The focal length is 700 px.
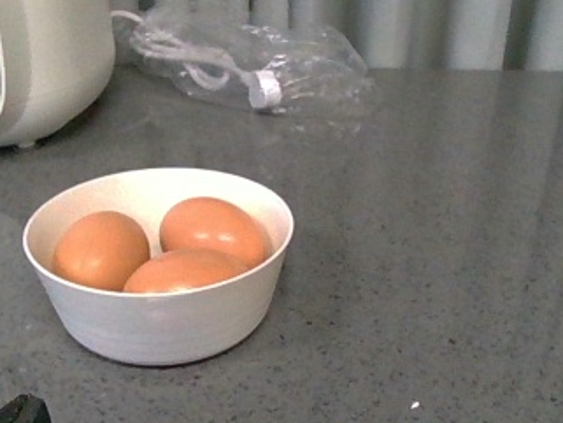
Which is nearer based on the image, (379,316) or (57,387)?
(57,387)

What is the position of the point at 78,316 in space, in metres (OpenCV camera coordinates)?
(-0.083, 0.043, 0.280)

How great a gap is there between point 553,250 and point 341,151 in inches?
7.13

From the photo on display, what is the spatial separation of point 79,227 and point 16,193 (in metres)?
0.153

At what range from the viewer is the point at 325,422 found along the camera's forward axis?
26.7cm

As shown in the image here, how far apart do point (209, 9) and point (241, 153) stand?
0.741 ft

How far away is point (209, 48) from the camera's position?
0.657 m

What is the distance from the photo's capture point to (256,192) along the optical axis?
0.344 meters

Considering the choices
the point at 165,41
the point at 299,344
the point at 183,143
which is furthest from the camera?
the point at 165,41

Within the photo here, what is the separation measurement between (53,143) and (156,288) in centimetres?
29.1

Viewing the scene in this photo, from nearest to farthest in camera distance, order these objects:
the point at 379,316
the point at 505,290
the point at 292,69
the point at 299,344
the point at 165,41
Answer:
the point at 299,344 → the point at 379,316 → the point at 505,290 → the point at 292,69 → the point at 165,41

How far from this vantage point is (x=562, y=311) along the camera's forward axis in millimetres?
339

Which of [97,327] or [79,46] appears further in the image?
[79,46]

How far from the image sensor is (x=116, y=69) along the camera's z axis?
0.709 metres

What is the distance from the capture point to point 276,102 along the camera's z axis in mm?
580

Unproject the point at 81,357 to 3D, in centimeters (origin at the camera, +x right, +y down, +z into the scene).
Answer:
(-8.7, 6.4, 29.9)

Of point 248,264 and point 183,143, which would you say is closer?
point 248,264

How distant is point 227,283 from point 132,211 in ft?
0.343

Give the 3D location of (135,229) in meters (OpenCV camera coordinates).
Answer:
(-0.068, 0.009, 0.324)

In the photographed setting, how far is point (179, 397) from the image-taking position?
0.909 ft

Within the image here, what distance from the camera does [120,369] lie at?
0.958 feet

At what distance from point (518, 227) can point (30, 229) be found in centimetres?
27.4

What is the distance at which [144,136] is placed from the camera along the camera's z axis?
54.2 centimetres
